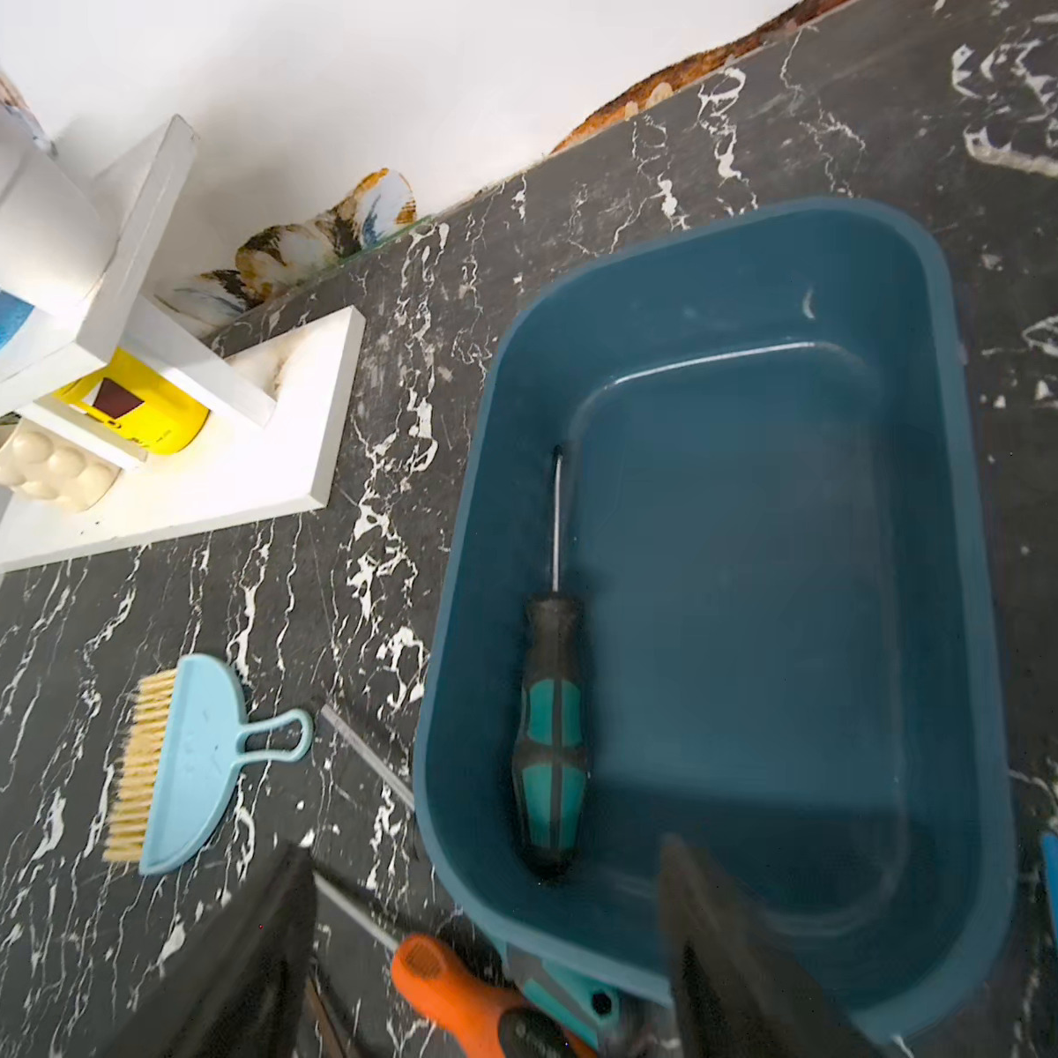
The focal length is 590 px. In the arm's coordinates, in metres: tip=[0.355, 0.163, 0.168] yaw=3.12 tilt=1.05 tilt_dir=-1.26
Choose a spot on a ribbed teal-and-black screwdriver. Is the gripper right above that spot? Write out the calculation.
Ribbed teal-and-black screwdriver: at (550, 733)
Going straight down, the gripper lands at: (698, 882)
Gap right in the image ≈ -0.041 m
Gap up in the image ≈ 0.046 m
Image right, in the arm's axes = (cos(yaw), sin(yaw)) = (cos(3.12), sin(3.12)) = (-1.000, 0.022)
Image up, in the arm's axes = (-sin(yaw), cos(yaw)) = (-0.022, -1.000)
Move = gap right × image right + gap up × image up = -0.041 × (-1.000, 0.022) + 0.046 × (-0.022, -1.000) = (0.040, -0.047) m
Target = tip + move = (0.355, 0.163) + (0.040, -0.047) = (0.395, 0.116) m
Distance to move = √(0.040² + (-0.047)²) = 0.062 m
Lined up (within 0.02 m)? 0.062 ≥ 0.02, so no
